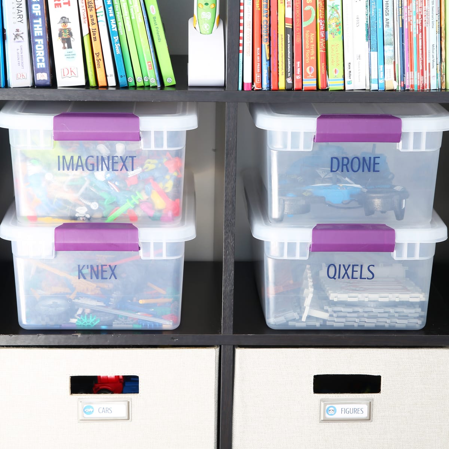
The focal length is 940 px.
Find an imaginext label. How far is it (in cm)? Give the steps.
Position in the image: (96, 164)
Opposite edges: (57, 164), (134, 163)
Size in the image = √((134 - 57)² + (164 - 163)²) = 77 px
Actual size ≈ 12.0 cm
Distance = focal length × actual size / size in the image = 940 × 12.0 / 77 = 146.5 cm
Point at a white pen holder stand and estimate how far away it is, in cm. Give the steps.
Position in the image: (206, 56)
Opposite edges: (191, 17), (207, 85)
Size in the image = √((207 - 191)² + (85 - 17)²) = 70 px
Actual size ≈ 10.8 cm
Distance = focal length × actual size / size in the image = 940 × 10.8 / 70 = 145.0 cm
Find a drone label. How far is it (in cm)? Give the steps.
Position in the image: (355, 164)
Opposite edges: (330, 164), (379, 163)
Size in the image = √((379 - 330)² + (164 - 163)²) = 49 px
Actual size ≈ 7.9 cm
Distance = focal length × actual size / size in the image = 940 × 7.9 / 49 = 151.6 cm
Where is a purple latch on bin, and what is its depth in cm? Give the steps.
Position in the image: (358, 127)
Opposite edges: (317, 127), (401, 128)
Size in the image = √((401 - 317)² + (128 - 127)²) = 84 px
Actual size ≈ 13.1 cm
Distance = focal length × actual size / size in the image = 940 × 13.1 / 84 = 146.6 cm
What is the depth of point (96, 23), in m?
1.444
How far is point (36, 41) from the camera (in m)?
1.433
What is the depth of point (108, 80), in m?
1.464
